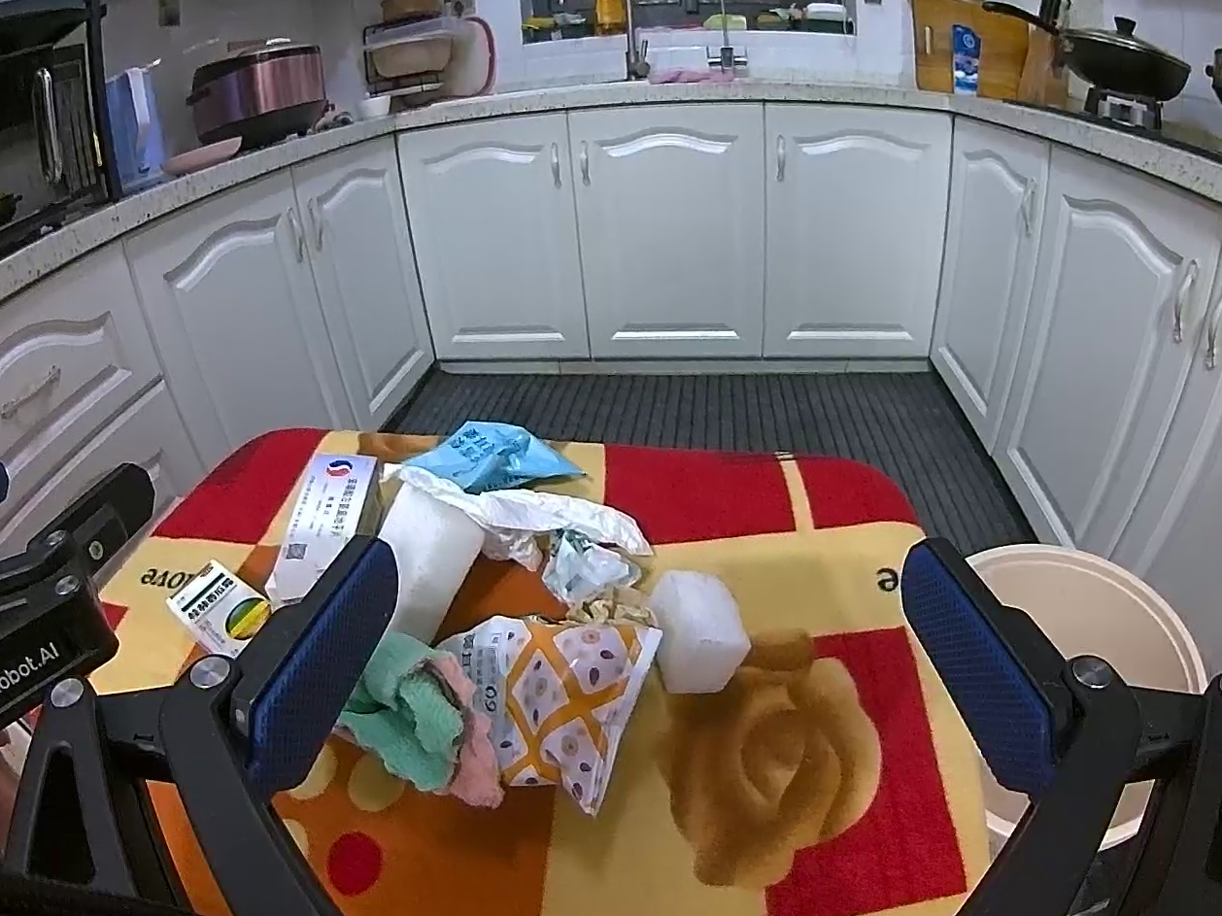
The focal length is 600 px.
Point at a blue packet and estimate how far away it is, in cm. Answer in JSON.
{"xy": [491, 457], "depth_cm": 36.5}
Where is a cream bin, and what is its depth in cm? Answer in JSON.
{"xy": [1112, 607], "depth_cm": 35.4}
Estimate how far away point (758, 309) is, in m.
1.50
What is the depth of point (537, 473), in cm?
38.8
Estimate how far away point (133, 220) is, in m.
0.58
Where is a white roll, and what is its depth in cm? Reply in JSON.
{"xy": [432, 559], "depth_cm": 27.7}
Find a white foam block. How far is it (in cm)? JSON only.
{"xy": [699, 631], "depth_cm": 25.4}
